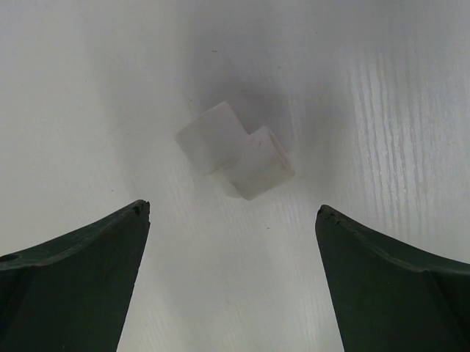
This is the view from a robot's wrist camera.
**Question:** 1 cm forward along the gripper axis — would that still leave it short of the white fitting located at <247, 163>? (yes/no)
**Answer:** Yes

